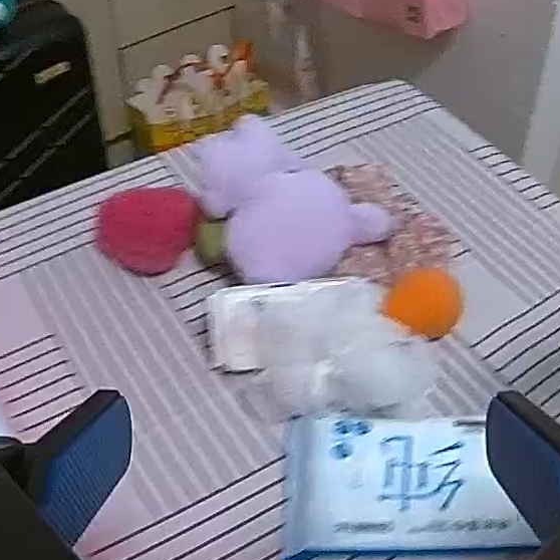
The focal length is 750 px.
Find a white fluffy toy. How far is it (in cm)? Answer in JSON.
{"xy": [353, 358], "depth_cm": 34.9}
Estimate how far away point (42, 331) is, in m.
0.419
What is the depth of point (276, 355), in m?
0.371
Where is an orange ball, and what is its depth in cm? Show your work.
Location: (424, 303)
Edges: (392, 283), (460, 317)
Apparent span = sqrt((460 - 392)**2 + (317 - 283)**2) = 76 px
Actual span ~ 4.2 cm
Depth = focal length * actual span / apparent span = 750 * 4.2 / 76 = 41.4 cm
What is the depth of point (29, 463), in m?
0.105
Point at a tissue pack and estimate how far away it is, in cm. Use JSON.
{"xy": [398, 494], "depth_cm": 33.2}
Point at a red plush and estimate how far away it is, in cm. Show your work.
Location: (143, 233)
Edges: (94, 231), (196, 231)
Apparent span = 196 - 94 = 102 px
Actual span ~ 6.3 cm
Depth = focal length * actual span / apparent span = 750 * 6.3 / 102 = 46.3 cm
